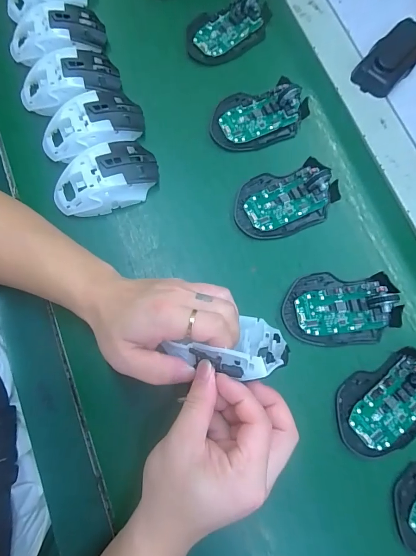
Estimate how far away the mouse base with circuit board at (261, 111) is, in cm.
40.6
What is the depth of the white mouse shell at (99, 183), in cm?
38.3
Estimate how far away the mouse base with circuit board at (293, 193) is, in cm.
38.3
